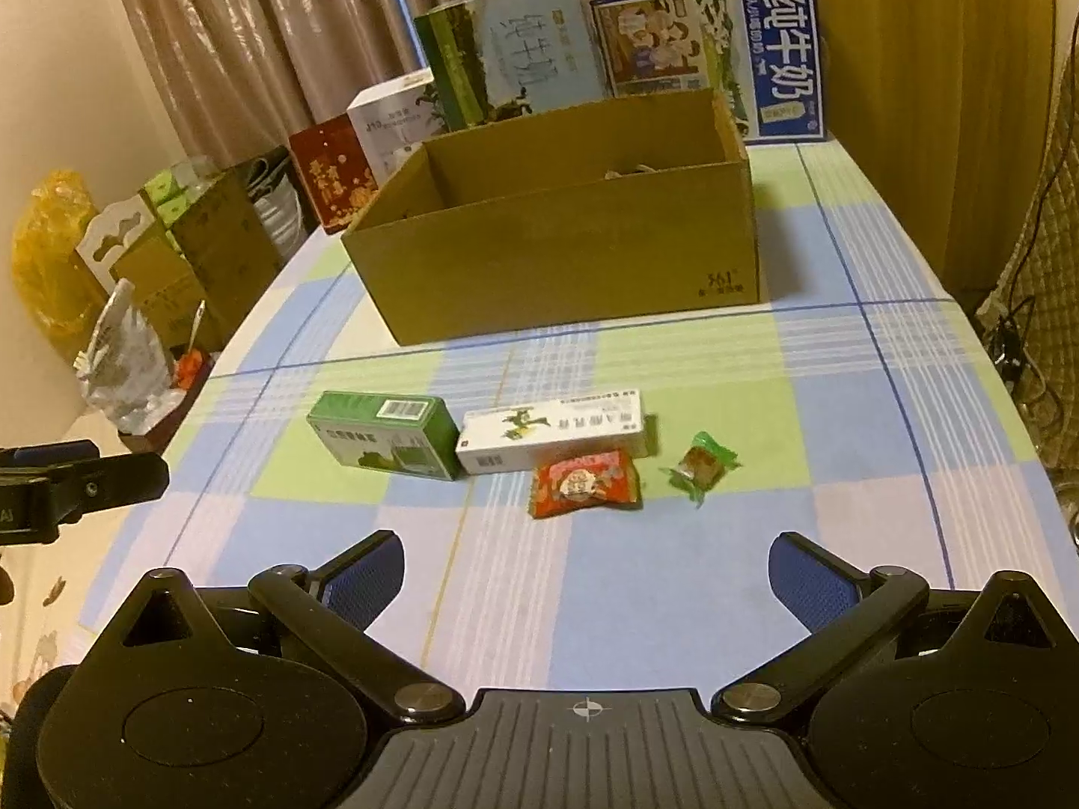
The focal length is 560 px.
(1) Suppose the red snack packet at 590,480 and the cardboard box at 503,227 traded containers that were each made to measure. Which would end up not fitting, the cardboard box at 503,227 or the red snack packet at 590,480?
Solution: the cardboard box
(2) If a robot planned a grasp for the red snack packet at 590,480 assuming it was the size of the cardboard box at 503,227, would it underestimate or overestimate the object's width?
Solution: overestimate
